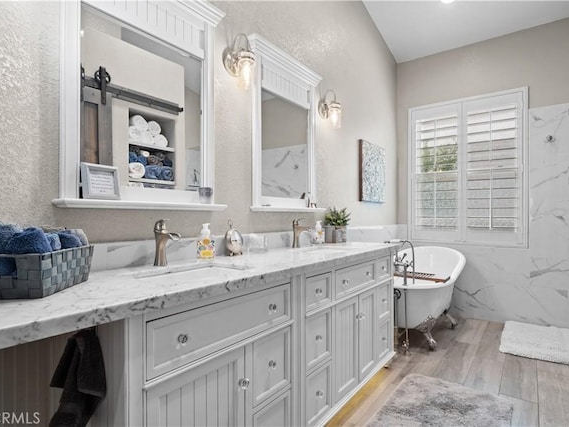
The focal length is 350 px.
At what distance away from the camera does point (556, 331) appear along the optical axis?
316cm

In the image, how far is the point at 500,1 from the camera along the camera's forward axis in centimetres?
328

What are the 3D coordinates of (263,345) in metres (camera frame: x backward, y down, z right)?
(-1.37, 0.52, -0.08)

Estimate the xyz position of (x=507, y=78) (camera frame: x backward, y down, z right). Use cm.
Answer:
(-359, -143, 236)

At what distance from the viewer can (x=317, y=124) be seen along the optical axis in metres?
2.80

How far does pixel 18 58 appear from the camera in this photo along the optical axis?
3.92 ft

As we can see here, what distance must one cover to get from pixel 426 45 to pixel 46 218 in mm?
4142

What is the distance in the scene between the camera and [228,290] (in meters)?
1.15

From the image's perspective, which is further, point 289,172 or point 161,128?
point 289,172

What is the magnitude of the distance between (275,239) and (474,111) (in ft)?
9.41

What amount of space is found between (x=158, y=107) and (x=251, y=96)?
2.26 feet

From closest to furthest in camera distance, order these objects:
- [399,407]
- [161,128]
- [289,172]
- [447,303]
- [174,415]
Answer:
[174,415] → [161,128] → [399,407] → [289,172] → [447,303]

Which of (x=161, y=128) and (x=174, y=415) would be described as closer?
(x=174, y=415)

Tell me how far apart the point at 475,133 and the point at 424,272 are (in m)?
1.62

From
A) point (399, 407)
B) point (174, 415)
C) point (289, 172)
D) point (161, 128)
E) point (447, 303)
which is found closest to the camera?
point (174, 415)

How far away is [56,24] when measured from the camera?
1296 millimetres

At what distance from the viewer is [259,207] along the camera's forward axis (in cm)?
218

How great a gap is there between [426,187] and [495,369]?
7.08 feet

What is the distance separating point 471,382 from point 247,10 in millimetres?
2804

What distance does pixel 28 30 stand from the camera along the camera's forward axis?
48.2 inches

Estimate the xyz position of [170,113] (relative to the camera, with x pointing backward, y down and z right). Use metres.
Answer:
(-1.69, -0.48, -0.55)

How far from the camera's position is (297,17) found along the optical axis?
257 cm

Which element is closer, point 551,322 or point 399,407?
point 399,407
